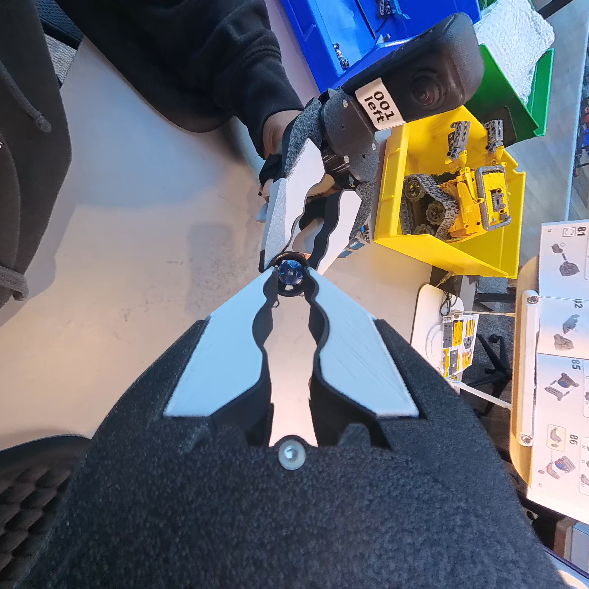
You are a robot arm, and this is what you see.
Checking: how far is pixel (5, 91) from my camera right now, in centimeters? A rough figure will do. 14
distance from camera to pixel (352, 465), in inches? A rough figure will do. 2
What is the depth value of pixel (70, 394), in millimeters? 225
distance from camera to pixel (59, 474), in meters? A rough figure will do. 0.21
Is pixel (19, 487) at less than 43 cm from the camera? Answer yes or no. Yes.
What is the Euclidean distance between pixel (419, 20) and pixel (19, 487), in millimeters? 792
